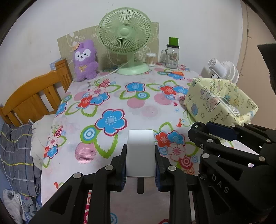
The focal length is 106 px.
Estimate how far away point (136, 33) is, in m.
0.30
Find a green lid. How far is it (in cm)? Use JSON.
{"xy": [173, 41], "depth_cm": 41.9}
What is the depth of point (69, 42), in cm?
36.8
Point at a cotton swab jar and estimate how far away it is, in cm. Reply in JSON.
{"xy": [151, 59], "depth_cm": 52.7}
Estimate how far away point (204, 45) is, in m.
0.56
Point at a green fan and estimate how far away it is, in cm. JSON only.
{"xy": [126, 40], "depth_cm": 31.3}
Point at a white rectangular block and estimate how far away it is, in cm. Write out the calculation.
Position in the image: (140, 152)
Edges: (126, 153), (154, 153)
Size in pixels = 154 - 126 = 28 px
Physical size: about 2.5 cm
Depth = focal length * physical size / size in pixels = 106 * 2.5 / 28 = 9.5 cm
